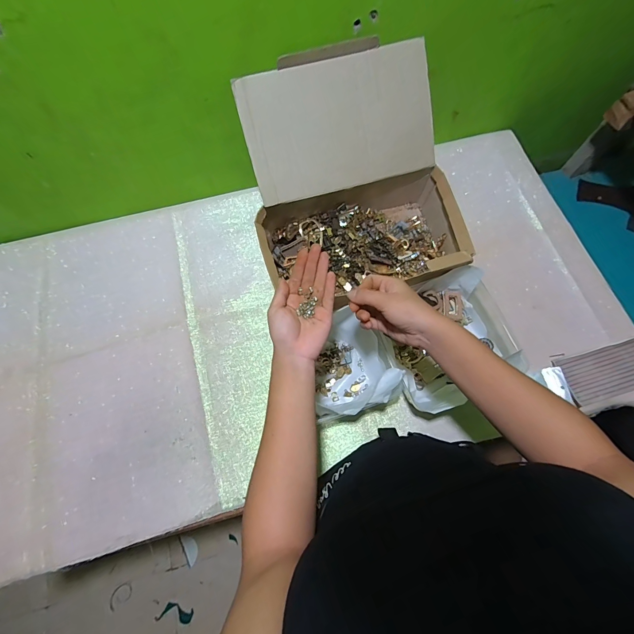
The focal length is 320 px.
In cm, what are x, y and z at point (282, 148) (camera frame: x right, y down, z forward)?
(-5.7, -28.1, 53.9)

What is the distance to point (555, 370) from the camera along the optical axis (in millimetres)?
540

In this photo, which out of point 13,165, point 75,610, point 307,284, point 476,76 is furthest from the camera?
point 75,610

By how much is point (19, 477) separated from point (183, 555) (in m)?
0.821

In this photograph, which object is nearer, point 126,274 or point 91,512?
point 91,512

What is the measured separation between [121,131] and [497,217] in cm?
71.4

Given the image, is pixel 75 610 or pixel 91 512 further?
pixel 75 610

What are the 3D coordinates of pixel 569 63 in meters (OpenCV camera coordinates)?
(0.514, -0.516, 0.658)

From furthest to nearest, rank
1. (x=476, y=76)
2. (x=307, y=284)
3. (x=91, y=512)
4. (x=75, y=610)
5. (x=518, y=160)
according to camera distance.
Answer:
(x=75, y=610), (x=518, y=160), (x=476, y=76), (x=91, y=512), (x=307, y=284)

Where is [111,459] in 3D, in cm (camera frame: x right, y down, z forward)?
(-33.3, 23.1, 52.4)

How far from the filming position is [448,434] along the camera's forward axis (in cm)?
52.4

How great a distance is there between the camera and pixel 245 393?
0.559 meters

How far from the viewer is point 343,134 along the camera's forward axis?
0.541 m

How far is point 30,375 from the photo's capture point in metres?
0.572

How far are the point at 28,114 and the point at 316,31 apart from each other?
17.45 inches

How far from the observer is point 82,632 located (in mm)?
1065

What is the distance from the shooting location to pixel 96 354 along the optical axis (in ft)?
1.927

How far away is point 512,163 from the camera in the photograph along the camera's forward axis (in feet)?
2.275

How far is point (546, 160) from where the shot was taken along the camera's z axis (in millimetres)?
870

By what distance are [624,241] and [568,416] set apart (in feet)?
2.510

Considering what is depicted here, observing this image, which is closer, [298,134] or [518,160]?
[298,134]

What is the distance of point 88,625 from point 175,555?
1.094 feet

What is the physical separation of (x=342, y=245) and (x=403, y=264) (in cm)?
11.8
